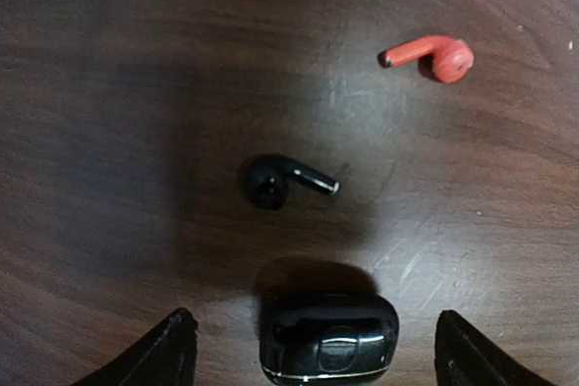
Question: Turn the picture a quarter turn clockwise: would the black earbud at [265, 185] be below or above the red earbud at [453, 57]?
Answer: above

Question: Which side of the frame, left or right, would you cut away to lose the black earbud at [265, 185] while keeping the red earbud at [453, 57]?
Answer: left

Question: When a scanner sweeps this picture from top to bottom, does it reach the black earbud at [265, 185] later than the red earbud at [453, 57]?
Answer: yes

